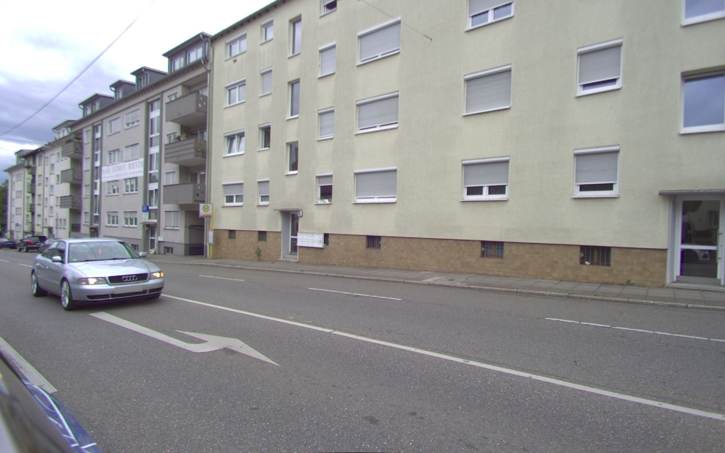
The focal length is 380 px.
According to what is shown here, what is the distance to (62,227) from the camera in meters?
44.1

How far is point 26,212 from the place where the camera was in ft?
175

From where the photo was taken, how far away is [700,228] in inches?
495

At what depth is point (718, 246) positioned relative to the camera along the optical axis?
30.7 feet

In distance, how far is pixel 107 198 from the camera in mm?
35137

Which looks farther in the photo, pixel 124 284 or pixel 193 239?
pixel 193 239

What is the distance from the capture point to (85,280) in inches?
298

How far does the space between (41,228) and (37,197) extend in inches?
197

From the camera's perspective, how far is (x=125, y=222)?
32857mm

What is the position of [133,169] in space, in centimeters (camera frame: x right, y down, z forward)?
(-1856, -452, 3136)

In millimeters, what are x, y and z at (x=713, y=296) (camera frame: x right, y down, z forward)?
(7838, 1516, 8291)

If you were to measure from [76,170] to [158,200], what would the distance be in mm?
22606

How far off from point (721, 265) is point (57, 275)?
16.3 metres

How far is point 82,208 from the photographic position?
39.8m

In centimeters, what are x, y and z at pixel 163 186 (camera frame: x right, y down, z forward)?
(-1423, -279, 2777)

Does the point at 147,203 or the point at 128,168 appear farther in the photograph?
the point at 128,168

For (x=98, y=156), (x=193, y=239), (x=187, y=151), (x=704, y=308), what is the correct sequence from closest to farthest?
(x=704, y=308), (x=187, y=151), (x=193, y=239), (x=98, y=156)

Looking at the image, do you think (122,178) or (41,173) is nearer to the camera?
(122,178)

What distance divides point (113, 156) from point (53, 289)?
3234 cm

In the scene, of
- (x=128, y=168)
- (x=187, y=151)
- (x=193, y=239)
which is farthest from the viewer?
(x=128, y=168)

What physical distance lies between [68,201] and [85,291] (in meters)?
40.7

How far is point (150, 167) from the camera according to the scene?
30.2m

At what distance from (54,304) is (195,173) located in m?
20.0
